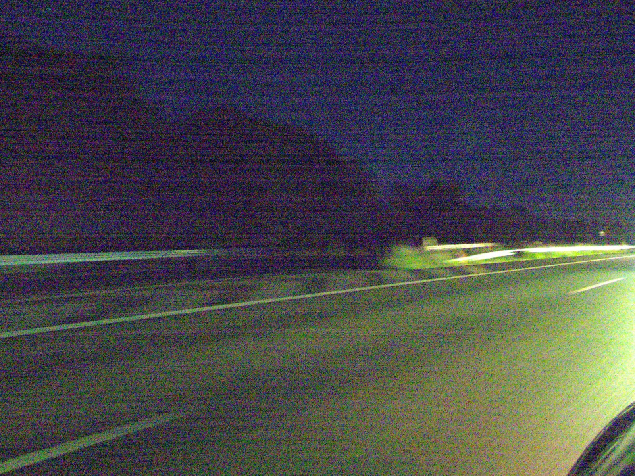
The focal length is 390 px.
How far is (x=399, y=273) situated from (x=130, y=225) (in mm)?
12808

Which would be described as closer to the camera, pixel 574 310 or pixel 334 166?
pixel 574 310

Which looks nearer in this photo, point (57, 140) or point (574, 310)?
point (574, 310)

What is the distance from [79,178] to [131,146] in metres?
3.59

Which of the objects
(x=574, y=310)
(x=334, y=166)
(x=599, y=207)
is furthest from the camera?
(x=599, y=207)

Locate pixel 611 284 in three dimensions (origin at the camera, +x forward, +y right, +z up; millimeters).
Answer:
(12921, 9295, -1406)

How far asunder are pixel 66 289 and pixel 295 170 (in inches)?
787

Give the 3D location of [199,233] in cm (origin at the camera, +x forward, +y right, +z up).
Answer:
(2286, -698, 24)

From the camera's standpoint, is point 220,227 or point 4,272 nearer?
point 4,272

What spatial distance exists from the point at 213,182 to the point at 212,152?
5.94 ft

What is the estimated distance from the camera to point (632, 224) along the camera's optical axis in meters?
74.3

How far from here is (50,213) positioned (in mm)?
16353

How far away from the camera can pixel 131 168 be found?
1802 cm

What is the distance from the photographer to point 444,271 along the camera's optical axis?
16632 mm

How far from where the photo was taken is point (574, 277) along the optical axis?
14.8 metres

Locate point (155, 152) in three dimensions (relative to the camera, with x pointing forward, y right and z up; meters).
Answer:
(20.87, -8.77, 4.43)

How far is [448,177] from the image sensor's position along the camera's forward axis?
2589 inches

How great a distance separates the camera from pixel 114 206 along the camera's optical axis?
21216mm

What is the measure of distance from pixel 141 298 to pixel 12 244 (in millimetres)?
10933

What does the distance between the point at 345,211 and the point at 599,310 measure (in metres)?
27.8

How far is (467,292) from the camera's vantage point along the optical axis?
10.6 meters

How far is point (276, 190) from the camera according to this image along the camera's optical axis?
26.6 metres

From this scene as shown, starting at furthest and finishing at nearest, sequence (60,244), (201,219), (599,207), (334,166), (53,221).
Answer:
(599,207), (334,166), (201,219), (60,244), (53,221)
